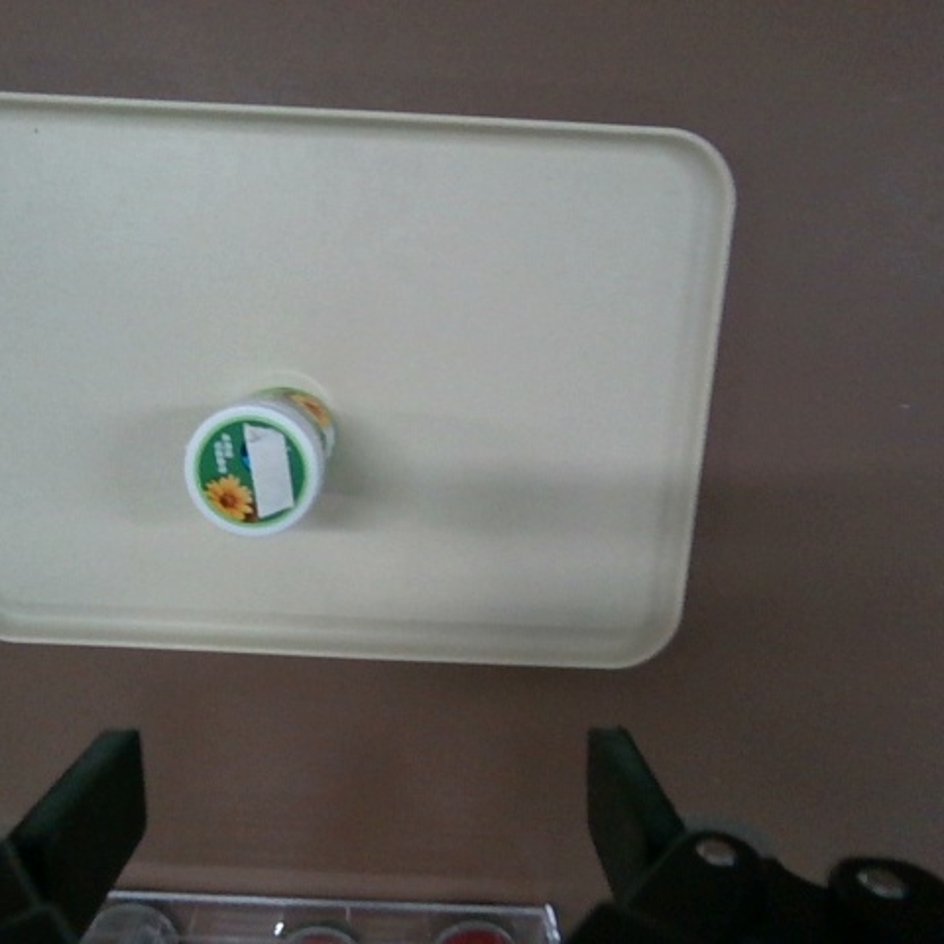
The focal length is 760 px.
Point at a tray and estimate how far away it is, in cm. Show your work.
Position in the image: (526, 356)
Opposite edges: (296, 653), (325, 113)
Size in pixels = √((325 - 296)² + (653 - 113)²) = 541 px
True size ≈ 27.1 cm
Distance = focal length · true size / size in pixels = 760 · 27.1 / 541 = 38.1 cm
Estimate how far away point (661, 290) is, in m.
0.368
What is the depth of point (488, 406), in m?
0.380
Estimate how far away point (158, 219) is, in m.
0.358
